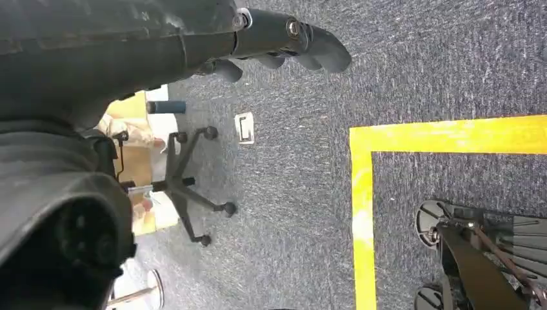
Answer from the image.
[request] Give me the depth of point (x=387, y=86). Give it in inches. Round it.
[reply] 21 in
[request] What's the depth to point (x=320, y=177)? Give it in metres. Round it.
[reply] 0.70 m
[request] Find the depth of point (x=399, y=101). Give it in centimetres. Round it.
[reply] 52 cm
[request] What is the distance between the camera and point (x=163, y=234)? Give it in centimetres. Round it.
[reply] 160 cm
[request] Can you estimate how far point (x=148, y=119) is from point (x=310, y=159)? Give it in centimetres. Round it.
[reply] 94 cm
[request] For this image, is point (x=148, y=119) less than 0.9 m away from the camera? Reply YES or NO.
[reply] NO
